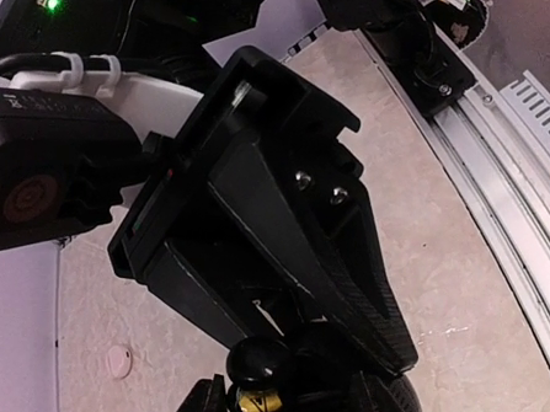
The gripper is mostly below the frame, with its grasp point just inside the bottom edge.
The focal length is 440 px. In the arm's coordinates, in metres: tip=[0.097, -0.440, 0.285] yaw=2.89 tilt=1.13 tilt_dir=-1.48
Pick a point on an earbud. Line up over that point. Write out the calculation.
Earbud: at (256, 359)
Spot straight below the gripper: (287, 395)
Gap right in the picture ≈ -0.003 m
Gap up in the picture ≈ 0.008 m
Picture right, in the arm's axes = (cos(yaw), sin(yaw)) = (cos(2.89), sin(2.89)) = (-0.969, 0.249)
Picture up, in the arm's axes = (-sin(yaw), cos(yaw)) = (-0.249, -0.969)
Move = gap right * picture right + gap up * picture up = -0.003 * (-0.969, 0.249) + 0.008 * (-0.249, -0.969) = (0.001, -0.008) m
Target = tip + move = (0.097, -0.440) + (0.001, -0.008) = (0.098, -0.448) m
Length of the move = sqrt(0.001^2 + (-0.008)^2) = 0.008 m
Already lined up (within 0.02 m)? 0.008 < 0.02, so yes
